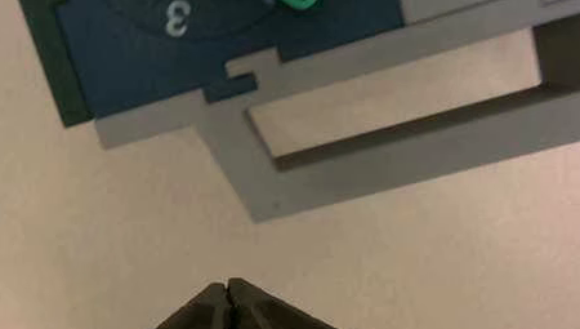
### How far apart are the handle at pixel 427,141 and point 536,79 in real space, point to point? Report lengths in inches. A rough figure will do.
~5 inches

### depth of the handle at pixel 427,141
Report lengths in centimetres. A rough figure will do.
I'd estimate 17 centimetres.

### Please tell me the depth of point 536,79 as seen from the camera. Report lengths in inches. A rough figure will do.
Maybe 10 inches.

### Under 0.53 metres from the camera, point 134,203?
Yes

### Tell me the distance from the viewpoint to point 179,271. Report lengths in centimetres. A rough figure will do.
Looks like 27 centimetres.

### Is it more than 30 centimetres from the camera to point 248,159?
No

